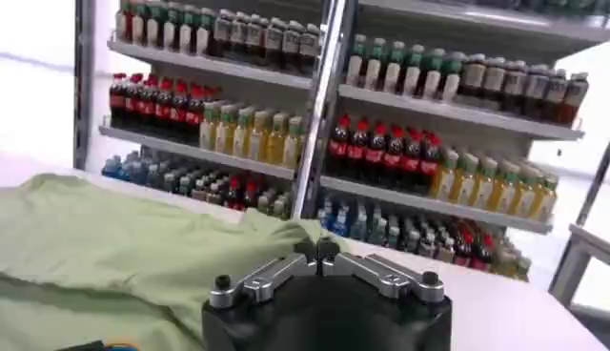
From where the camera sits, does the point at [62, 21] lie nearer than the point at [407, 54]? Return JSON.
Answer:
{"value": false}
What's the range from the camera to the point at [397, 160]? (in meters) Return JSON.
Answer:
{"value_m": 1.23}
At what distance from the camera does the point at [444, 35] appear? (in meters) Return JSON.
Answer:
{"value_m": 1.33}
In this photo, does the point at [347, 172] lie less than 0.8 m from the point the shot was taken from? Return JSON.
Answer:
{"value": false}
Need depth of the point at [341, 153] from the camera. (in meters) Return JSON.
Answer:
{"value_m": 1.25}
If I'm looking through this camera, how far away is the point at [186, 161]? (in meters) Return JSON.
Answer:
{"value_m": 1.57}
